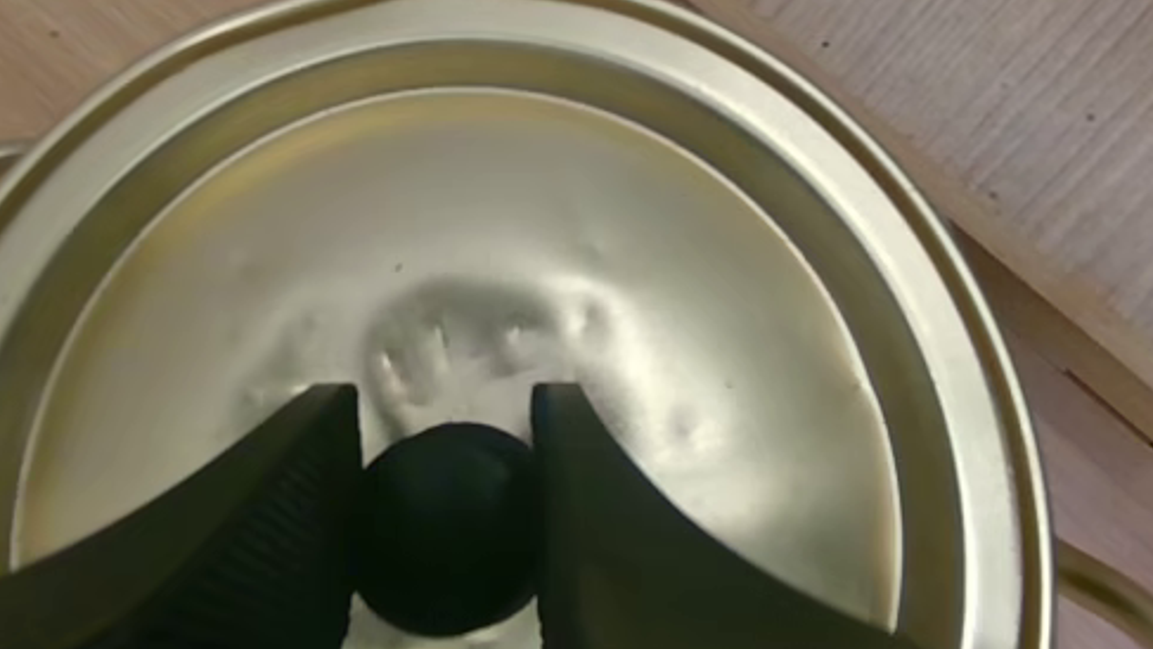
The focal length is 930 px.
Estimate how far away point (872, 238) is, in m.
0.144
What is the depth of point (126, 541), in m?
0.080
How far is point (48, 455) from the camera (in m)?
0.140
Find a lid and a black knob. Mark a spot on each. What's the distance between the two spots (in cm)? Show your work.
Lid: at (481, 219), depth ~ 14.9 cm
Black knob: at (453, 531), depth ~ 11.7 cm
Difference across the image ~ 3.9 cm
Depth difference = 14.9 - 11.7 = 3.2 cm
Total distance = sqrt(difference across the image**2 + depth difference**2) = sqrt(3.9**2 + 3.2**2) = 5.0 cm
